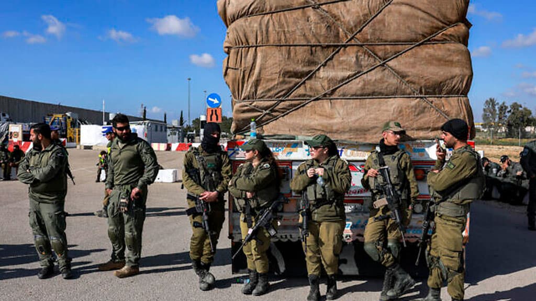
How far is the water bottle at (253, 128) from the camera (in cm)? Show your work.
Opposite edges: (253, 118), (253, 138)
True span ≈ 24.6 cm
Apparent span = 138 - 118 = 20 px
Focal length ≈ 400 px
Distance from the camera = focal length · true span / apparent span = 400 · 24.6 / 20 = 492.0 cm
